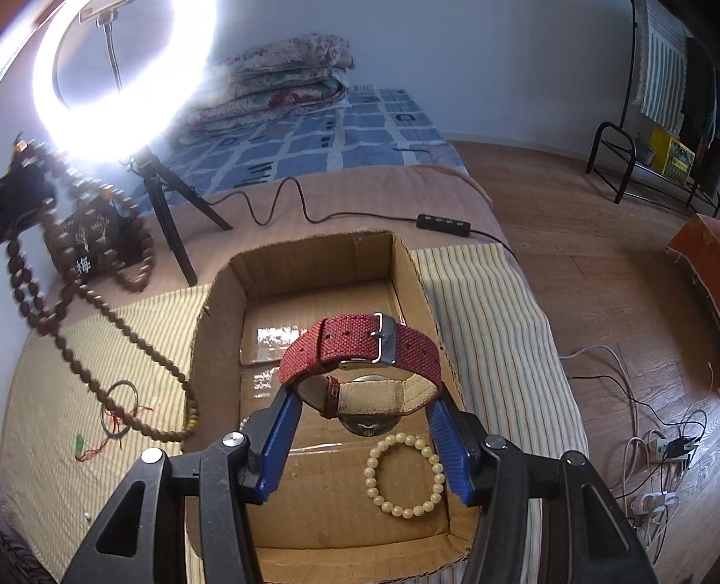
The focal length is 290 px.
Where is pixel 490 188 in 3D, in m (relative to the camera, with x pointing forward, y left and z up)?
(1.057, -0.541, 0.435)

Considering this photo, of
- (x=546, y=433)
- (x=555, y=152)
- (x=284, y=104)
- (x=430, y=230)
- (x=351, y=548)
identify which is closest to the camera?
(x=351, y=548)

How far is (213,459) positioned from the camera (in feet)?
0.204

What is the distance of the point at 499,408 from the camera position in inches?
8.03

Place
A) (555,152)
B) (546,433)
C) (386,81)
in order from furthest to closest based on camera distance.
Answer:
(555,152) → (386,81) → (546,433)

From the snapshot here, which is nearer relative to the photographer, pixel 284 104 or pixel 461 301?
pixel 461 301

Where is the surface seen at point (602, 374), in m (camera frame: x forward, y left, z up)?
(0.503, -0.603, -0.192)

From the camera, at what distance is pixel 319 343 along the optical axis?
91 millimetres

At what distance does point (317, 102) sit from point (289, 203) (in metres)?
0.718

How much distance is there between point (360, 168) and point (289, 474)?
484 millimetres

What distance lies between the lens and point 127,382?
0.806 ft

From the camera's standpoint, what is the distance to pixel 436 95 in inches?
48.70

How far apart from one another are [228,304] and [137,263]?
0.319 meters

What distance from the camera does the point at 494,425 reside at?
195 mm

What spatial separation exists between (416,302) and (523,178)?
1278 mm

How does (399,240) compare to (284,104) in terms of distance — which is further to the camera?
(284,104)

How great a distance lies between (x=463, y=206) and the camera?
401 millimetres

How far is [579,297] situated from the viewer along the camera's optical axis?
66.0 cm

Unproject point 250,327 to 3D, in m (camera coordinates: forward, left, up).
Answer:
(0.270, 0.109, -0.035)

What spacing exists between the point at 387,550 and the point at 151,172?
1.497 feet

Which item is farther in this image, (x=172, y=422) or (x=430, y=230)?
(x=430, y=230)

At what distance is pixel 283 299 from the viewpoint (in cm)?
29.0

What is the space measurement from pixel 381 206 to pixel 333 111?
2.347 feet
